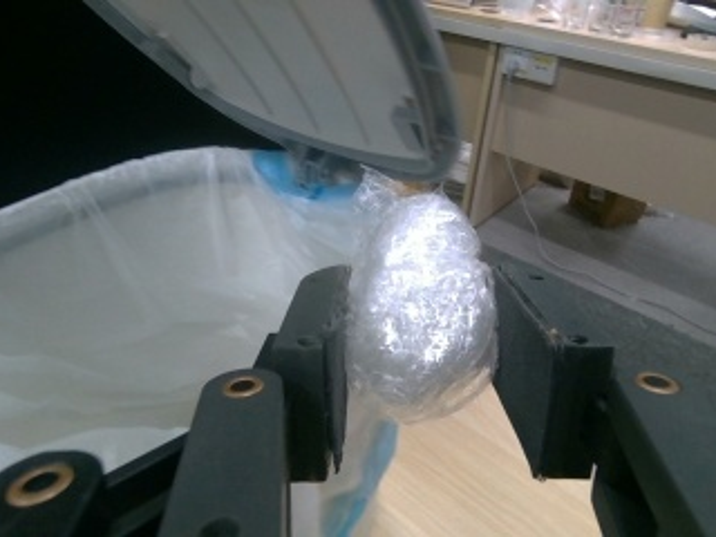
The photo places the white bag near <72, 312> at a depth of 27.1 cm.
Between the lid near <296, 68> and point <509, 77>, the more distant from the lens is point <509, 77>.
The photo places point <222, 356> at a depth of 34.6 cm.
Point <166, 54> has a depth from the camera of 25.5 cm.
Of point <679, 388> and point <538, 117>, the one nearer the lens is point <679, 388>.
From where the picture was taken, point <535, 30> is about 130.8 cm away.
